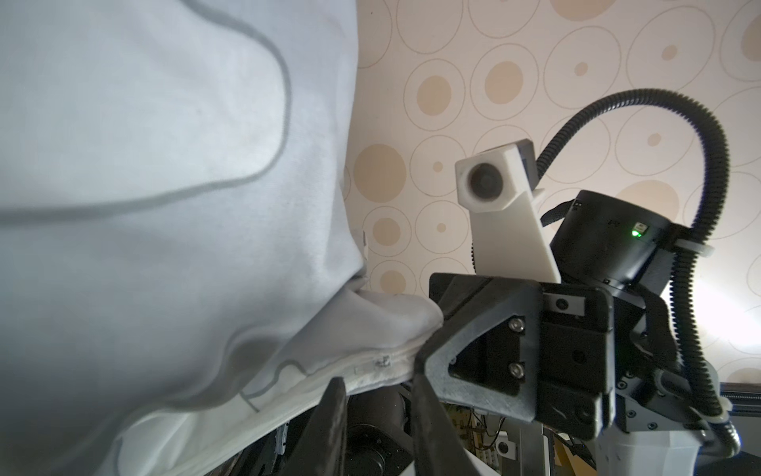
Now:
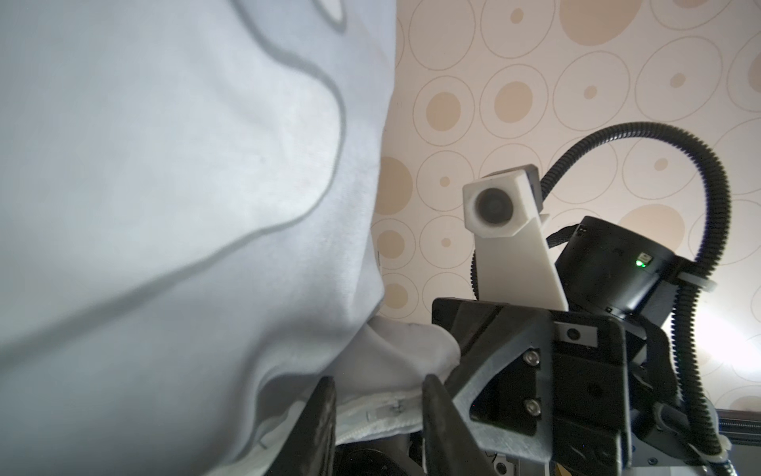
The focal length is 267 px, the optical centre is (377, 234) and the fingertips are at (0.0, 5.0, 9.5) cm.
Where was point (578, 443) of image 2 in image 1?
[560, 404]
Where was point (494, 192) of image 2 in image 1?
[485, 167]
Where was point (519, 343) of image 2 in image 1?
[502, 310]
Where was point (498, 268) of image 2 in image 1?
[491, 243]
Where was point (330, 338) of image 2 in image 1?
[304, 297]
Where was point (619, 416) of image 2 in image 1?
[602, 379]
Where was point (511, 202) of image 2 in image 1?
[500, 176]
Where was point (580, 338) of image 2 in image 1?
[568, 307]
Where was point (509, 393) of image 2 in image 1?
[496, 359]
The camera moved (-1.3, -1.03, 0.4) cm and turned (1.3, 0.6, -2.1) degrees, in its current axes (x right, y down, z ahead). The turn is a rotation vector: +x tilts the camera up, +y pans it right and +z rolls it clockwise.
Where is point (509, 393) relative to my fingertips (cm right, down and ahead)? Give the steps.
In image 1: (496, 359)
Lens distortion: small
Corrected for the turn = (496, 359) rotated by (-1.3, -0.6, 2.1) degrees = (489, 370)
Disparity in y = 370 - 393 = -23 px
Pixels from centre = 370 - 234 = 136 px
Depth = (focal length * move down - pixels from centre * move ahead) / disparity = (267 * (-1.03) - 136 * 0.4) / (-23) = (-275.01 - 54.4) / (-23) = -329.41 / (-23) = 14.3 cm
Right of the camera ≈ 7.1 cm
Down from the camera ≈ 8.0 cm
Offset = (right, down, depth) - fingertips = (7.1, 8.0, 14.3) - (0.0, 5.0, 9.5) = (7.1, 3.0, 4.8) cm
Is that point where the fingertips would close? no
